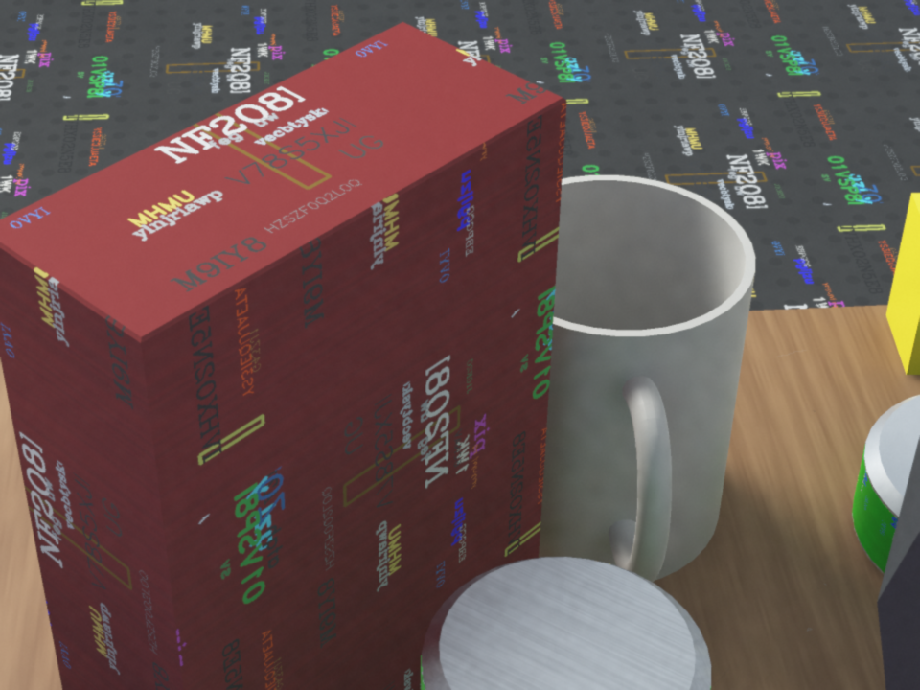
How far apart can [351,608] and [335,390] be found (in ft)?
0.261

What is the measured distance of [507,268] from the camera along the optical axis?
0.469m

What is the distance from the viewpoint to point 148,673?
0.454 metres

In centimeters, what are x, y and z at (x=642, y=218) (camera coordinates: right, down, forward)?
(6.1, -4.2, 59.0)

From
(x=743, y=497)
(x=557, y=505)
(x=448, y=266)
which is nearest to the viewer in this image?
(x=448, y=266)

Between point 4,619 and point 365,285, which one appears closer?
point 365,285

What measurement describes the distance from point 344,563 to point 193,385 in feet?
0.322

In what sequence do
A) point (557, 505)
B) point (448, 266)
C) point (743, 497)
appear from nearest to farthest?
point (448, 266) → point (557, 505) → point (743, 497)

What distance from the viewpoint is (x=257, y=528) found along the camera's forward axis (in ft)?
1.430

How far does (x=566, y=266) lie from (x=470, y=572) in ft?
0.409

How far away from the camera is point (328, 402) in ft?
1.427

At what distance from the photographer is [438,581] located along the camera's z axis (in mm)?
516

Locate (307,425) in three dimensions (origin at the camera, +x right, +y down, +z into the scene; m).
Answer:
(-0.037, 0.019, 0.432)

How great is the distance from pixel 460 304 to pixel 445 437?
0.141ft

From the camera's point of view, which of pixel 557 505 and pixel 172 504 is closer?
pixel 172 504

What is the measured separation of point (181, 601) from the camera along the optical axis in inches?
16.76

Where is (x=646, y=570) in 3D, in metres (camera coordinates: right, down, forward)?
(0.056, 0.067, 0.530)

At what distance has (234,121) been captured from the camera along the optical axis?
0.443m

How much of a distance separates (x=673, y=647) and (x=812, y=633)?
181 mm

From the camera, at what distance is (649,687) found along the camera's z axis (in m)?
0.393

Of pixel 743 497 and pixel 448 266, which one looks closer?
pixel 448 266

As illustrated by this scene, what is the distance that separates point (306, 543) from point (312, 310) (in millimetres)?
72

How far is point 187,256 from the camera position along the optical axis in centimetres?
39.7
